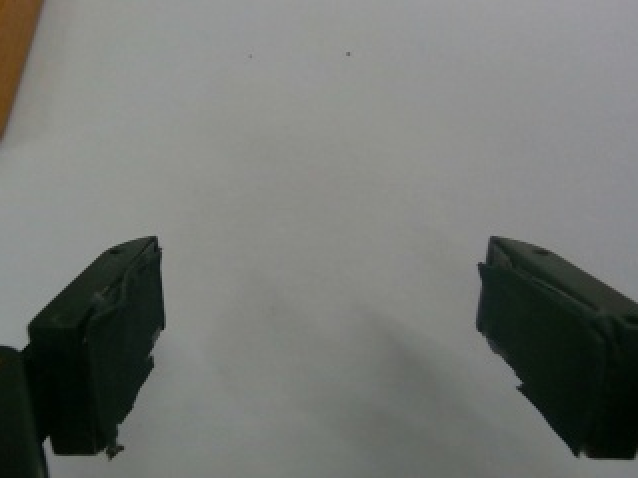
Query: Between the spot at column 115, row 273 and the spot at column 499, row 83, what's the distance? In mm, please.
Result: ~182 mm
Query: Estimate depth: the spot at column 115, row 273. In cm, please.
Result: ~7.1 cm
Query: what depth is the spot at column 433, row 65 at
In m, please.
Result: ~0.195 m
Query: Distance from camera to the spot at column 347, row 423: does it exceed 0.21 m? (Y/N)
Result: N
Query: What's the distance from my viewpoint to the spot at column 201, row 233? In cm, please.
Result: ~13.8 cm
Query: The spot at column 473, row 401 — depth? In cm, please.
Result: ~12.3 cm
